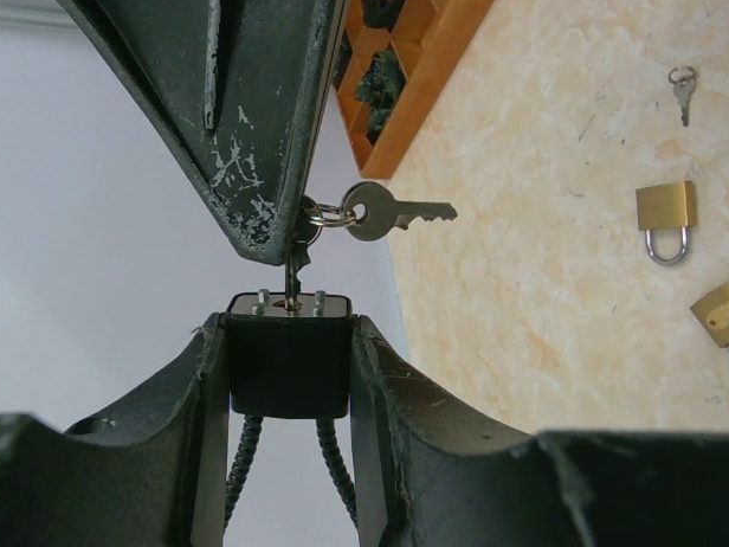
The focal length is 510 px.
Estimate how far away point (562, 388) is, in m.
0.458
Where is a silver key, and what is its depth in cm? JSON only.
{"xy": [387, 214], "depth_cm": 14.6}
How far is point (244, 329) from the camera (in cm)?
13.0
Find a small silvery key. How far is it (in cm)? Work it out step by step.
Location: (684, 82)
Opposite edges: (682, 66), (682, 126)
Size in pixels = 126 − 66 = 60 px
Physical size ≈ 4.1 cm
Distance from the camera = focal length × physical size / size in pixels = 510 × 4.1 / 60 = 34.9 cm
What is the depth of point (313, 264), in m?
0.769
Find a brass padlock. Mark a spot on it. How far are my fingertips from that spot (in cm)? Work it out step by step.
Where the fingertips would meet: pixel (293, 329), depth ≈ 14.9 cm
Brass padlock: pixel (666, 203), depth ≈ 35.2 cm
Ahead = object depth − fingertip depth = 35.2 − 14.9 = 20.3 cm
Right of the fingertips ≈ 26.0 cm
Down from the fingertips ≈ -6.1 cm
Total distance = √(ahead² + right² + down²) = √(20.3² + 26.0² + (-6.1)²) = 33.5 cm
